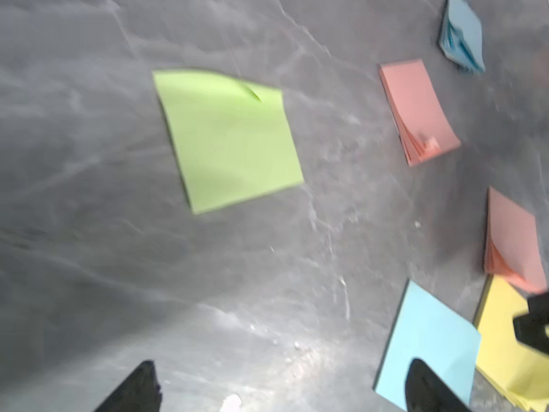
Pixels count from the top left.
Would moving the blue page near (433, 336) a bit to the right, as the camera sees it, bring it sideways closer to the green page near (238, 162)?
no
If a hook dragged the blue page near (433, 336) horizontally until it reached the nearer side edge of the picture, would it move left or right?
right
